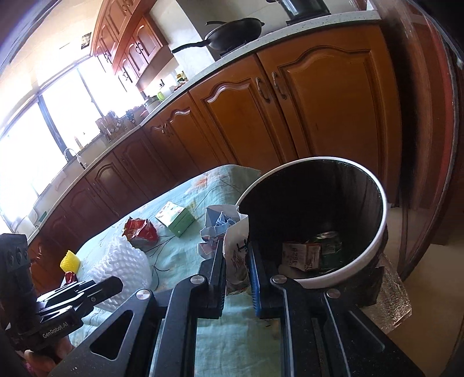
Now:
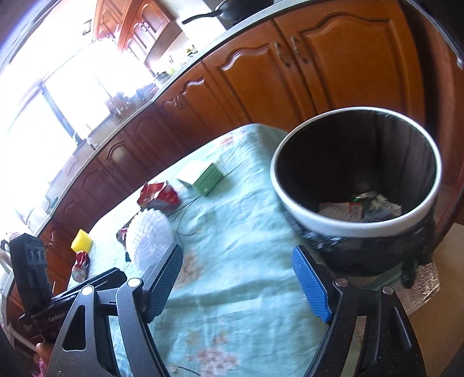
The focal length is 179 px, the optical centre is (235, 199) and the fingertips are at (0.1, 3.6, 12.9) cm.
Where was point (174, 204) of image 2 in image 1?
[153, 241]
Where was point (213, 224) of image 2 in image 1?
[182, 264]
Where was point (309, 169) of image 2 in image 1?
[272, 214]
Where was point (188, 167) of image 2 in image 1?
[165, 207]
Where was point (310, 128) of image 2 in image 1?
[273, 177]
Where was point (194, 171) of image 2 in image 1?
[170, 213]
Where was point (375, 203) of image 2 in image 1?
[333, 244]
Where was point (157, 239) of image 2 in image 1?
[133, 273]
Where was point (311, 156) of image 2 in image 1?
[273, 203]
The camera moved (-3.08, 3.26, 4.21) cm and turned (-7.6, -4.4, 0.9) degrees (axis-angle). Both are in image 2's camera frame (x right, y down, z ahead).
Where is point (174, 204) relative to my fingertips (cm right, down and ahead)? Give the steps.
Match in image 1: (153, 241)
Lens distortion: too large to triangulate
Depth ≈ 29.9 cm
Right of the camera ≈ -10.7 cm
Down from the camera ≈ 0.9 cm
Offset = (right, down, depth) - fingertips = (-10.7, 0.9, 29.9) - (0.1, 3.6, 12.9) = (-10.8, -2.7, 17.0) cm
Would closing now pinch that exact spot? no
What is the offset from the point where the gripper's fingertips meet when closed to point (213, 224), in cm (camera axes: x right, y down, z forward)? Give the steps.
Match in image 1: (182, 264)
Lens distortion: too large to triangulate
Depth ≈ 22.2 cm
Right of the camera = (x - centre x) * depth / focal length = (213 - 235) * 22.2 / 179 = -2.7 cm
Down from the camera = (y - centre y) * depth / focal length = (224 - 199) * 22.2 / 179 = 3.1 cm
Offset = (right, down, depth) - fingertips = (-2.7, 3.1, 22.2) - (0.1, 3.6, 12.9) = (-2.8, -0.5, 9.3) cm
Would closing now pinch that exact spot? no
